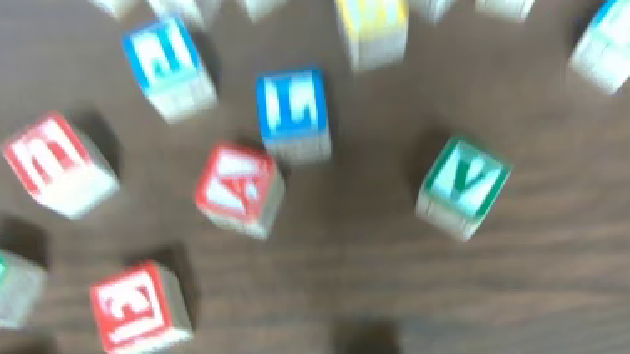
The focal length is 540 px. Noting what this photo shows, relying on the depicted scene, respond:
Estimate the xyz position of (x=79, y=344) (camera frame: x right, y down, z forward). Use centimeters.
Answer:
(-10.9, 7.8, 25.6)

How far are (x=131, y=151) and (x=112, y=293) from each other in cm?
8.3

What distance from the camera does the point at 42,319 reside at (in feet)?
0.859

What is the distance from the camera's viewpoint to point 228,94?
291mm

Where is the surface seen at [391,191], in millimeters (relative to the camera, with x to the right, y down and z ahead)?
(38, 7, 265)

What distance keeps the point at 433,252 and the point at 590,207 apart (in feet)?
0.262

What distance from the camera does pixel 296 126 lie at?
0.248 meters

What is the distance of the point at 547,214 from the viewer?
9.97 inches

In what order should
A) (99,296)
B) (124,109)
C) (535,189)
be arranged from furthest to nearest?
(124,109) > (535,189) > (99,296)

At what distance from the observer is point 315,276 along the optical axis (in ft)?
0.837

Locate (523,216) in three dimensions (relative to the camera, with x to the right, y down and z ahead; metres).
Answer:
(0.101, 0.019, 0.254)

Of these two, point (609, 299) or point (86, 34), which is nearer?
point (609, 299)

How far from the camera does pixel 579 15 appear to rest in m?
0.287

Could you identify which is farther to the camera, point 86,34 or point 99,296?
point 86,34

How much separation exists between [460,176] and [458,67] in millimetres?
77

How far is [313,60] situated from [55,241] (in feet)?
0.517

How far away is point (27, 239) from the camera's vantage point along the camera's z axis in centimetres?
27.6

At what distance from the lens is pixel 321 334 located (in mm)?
246

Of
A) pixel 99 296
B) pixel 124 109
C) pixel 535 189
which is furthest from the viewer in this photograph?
pixel 124 109

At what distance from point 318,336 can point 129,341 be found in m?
0.080

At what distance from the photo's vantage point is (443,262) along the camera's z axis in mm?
251

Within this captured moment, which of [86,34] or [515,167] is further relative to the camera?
[86,34]

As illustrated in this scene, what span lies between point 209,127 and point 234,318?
0.098 meters
